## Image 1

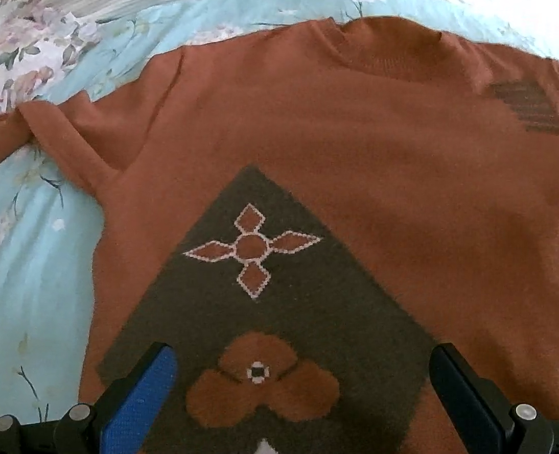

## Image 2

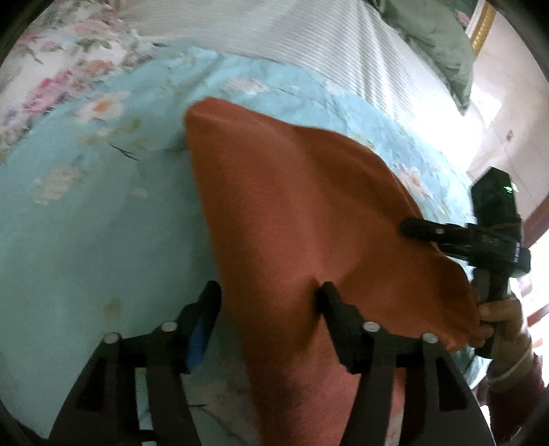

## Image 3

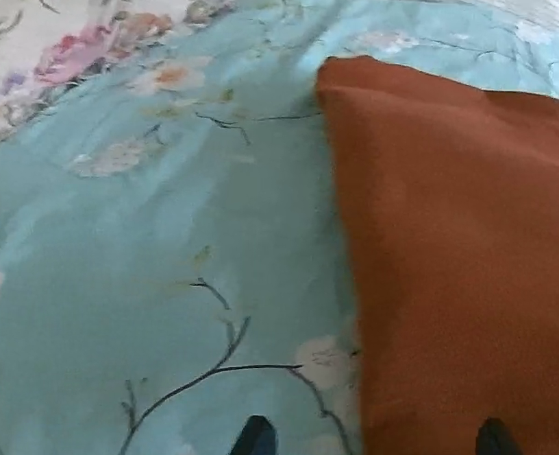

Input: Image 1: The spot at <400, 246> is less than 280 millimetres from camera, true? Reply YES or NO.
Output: YES.
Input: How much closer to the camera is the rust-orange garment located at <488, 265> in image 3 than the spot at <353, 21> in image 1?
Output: 144 millimetres.
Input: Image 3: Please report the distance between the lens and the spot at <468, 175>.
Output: 222 millimetres.
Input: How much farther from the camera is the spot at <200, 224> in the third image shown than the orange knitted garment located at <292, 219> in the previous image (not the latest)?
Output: 115 millimetres.
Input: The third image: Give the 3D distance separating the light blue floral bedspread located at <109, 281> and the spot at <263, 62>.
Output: 300 millimetres.
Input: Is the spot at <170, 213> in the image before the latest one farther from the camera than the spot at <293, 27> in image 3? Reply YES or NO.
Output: NO.
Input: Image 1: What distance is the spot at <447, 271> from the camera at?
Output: 170 millimetres.
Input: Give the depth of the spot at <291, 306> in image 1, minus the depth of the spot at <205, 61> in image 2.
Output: -149 millimetres.
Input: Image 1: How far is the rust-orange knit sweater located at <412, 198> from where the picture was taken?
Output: 200 millimetres.
